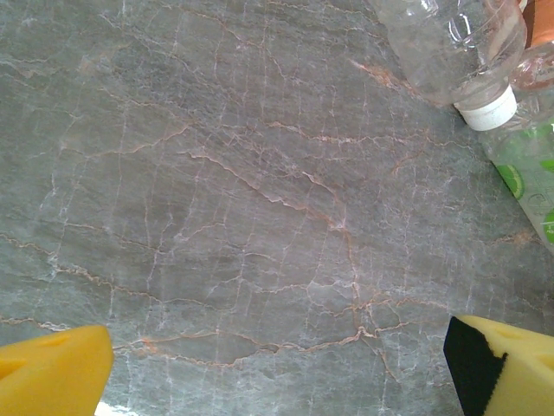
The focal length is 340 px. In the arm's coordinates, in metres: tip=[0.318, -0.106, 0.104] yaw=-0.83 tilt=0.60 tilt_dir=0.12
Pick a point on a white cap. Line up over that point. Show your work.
White cap: at (486, 108)
Spot straight below the gripper: (214, 280)
Gap right in the picture ≈ 0.167 m
Gap up in the picture ≈ 0.098 m
Picture right, in the arm's axes = (cos(yaw), sin(yaw)) = (cos(-0.83), sin(-0.83)) = (0.675, -0.738)
Picture up, in the arm's axes = (-sin(yaw), cos(yaw)) = (0.738, 0.675)
Move = gap right × picture right + gap up × picture up = 0.167 × (0.675, -0.738) + 0.098 × (0.738, 0.675) = (0.185, -0.057) m
New position = tip + move = (0.318, -0.106) + (0.185, -0.057) = (0.503, -0.163) m
Distance to move = √(0.185² + (-0.057)²) = 0.194 m
Lined up before the move (within 0.02 m)? 0.194 ≥ 0.02, so no
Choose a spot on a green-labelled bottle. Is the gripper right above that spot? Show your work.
Green-labelled bottle: at (528, 165)
Spot straight below the gripper: (214, 280)
Gap right in the picture ≈ 0.195 m
Gap up in the picture ≈ 0.063 m
Picture right, in the arm's axes = (cos(yaw), sin(yaw)) = (cos(-0.83), sin(-0.83)) = (0.675, -0.738)
Picture up, in the arm's axes = (-sin(yaw), cos(yaw)) = (0.738, 0.675)
Move = gap right × picture right + gap up × picture up = 0.195 × (0.675, -0.738) + 0.063 × (0.738, 0.675) = (0.178, -0.101) m
New position = tip + move = (0.318, -0.106) + (0.178, -0.101) = (0.496, -0.207) m
Distance to move = √(0.178² + (-0.101)²) = 0.205 m
Lined up (within 0.02 m)? 0.205 ≥ 0.02, so no
